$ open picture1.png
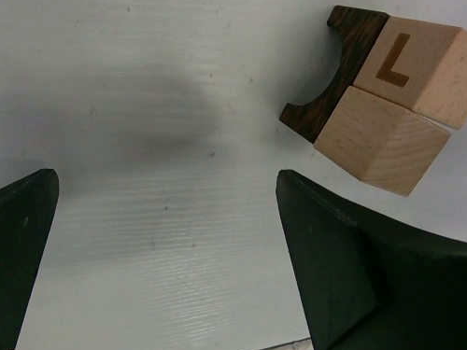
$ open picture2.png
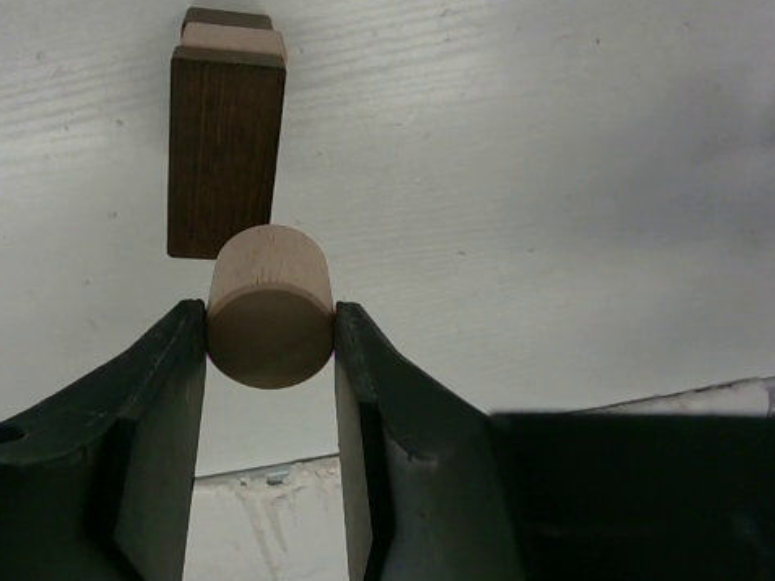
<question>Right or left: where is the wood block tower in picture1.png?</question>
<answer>right</answer>
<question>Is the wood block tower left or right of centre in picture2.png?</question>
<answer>left</answer>
